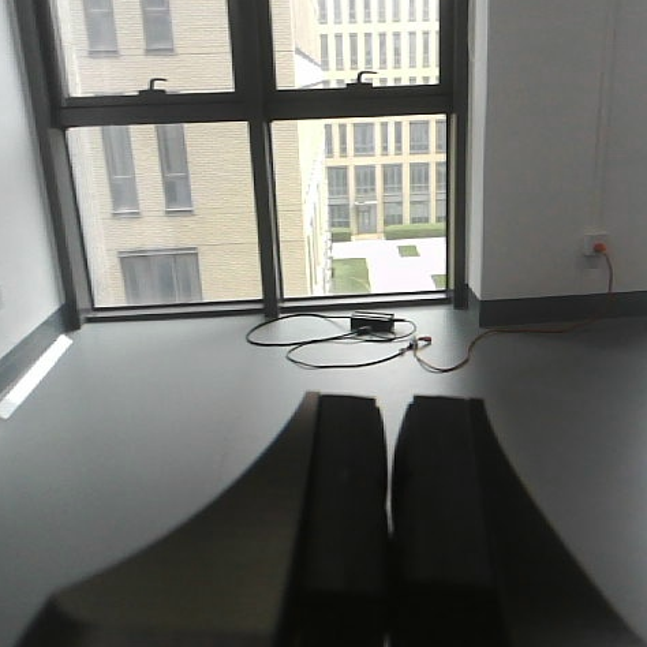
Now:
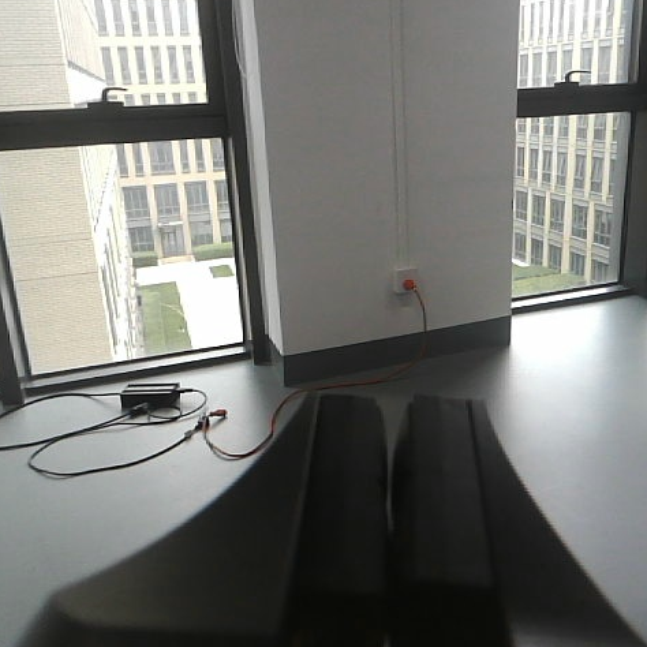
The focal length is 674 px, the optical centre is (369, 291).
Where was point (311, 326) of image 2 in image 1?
[513, 276]
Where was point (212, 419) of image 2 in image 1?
[420, 343]
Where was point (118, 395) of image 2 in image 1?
[348, 318]
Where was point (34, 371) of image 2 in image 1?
[283, 292]
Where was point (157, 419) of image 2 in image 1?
[378, 338]
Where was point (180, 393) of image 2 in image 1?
[395, 322]
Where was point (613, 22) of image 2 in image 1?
out of view
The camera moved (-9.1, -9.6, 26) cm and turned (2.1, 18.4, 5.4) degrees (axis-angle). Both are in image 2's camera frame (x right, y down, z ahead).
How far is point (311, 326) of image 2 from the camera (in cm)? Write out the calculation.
Match in image 1: (513, 276)
Lens distortion: small
Without the rotation = (513, 276) rotated by (-2.1, -18.4, -5.4) degrees = (294, 298)
Disparity in y = 298 - 326 = -28 px
Pixels from centre = 298 - 291 = 7 px
Depth = (focal length * move down - pixels from centre * move ahead) / disparity = (674 * (-9.6) - 7 * 26) / (-28) = (-6470.4 - 182) / (-28) = -6652.4 / (-28) = 237.6 cm
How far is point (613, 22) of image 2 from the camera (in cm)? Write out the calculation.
Match in image 1: out of view, so can't triangulate
Depth: about 285.0 cm
